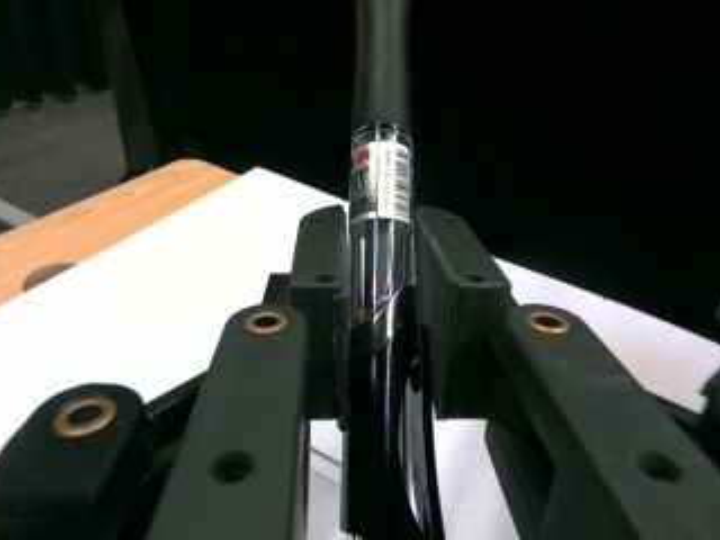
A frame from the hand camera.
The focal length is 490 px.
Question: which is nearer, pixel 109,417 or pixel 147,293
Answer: pixel 109,417

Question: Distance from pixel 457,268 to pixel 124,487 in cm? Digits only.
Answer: 5.9

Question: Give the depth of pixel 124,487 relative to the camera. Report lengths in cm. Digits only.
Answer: 5.6

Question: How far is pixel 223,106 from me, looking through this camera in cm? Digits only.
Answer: 99.4

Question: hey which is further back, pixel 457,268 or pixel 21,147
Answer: pixel 21,147

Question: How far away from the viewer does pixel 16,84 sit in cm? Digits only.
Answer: 201.0

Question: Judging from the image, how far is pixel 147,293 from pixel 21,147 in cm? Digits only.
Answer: 189.5

